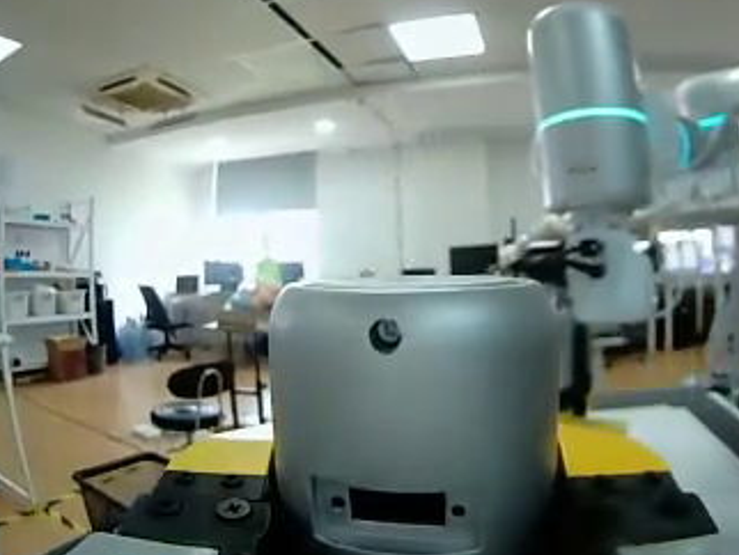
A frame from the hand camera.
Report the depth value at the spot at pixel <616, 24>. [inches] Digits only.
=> 13.6
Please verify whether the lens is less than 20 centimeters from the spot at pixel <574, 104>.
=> nope
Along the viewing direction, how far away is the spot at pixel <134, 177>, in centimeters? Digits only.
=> 511.3
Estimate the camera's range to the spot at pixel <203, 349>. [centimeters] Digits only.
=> 522.4
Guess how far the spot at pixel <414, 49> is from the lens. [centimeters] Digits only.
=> 331.2
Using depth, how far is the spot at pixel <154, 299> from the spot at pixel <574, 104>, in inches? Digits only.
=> 213.9
